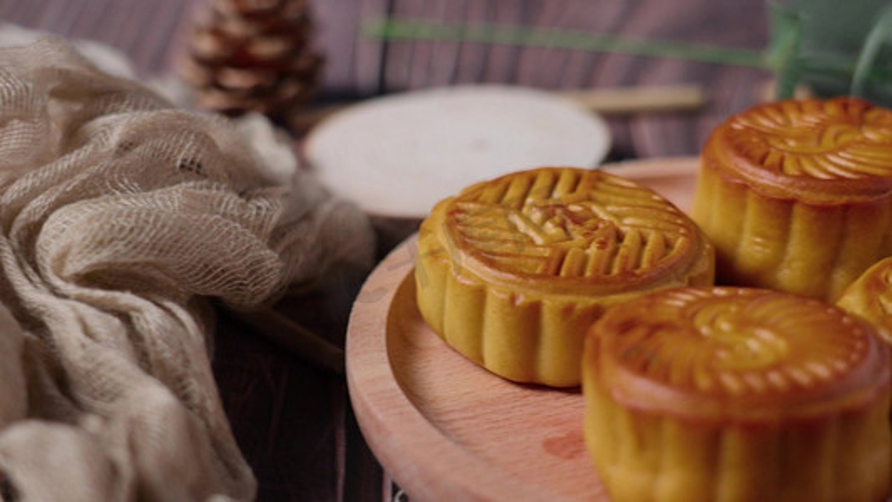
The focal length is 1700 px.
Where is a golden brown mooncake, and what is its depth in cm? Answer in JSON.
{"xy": [546, 265], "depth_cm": 34.0}
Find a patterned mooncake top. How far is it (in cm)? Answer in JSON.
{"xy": [737, 352], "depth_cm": 30.8}
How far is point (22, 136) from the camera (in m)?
0.36
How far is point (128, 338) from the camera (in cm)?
33.8
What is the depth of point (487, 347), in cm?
34.8
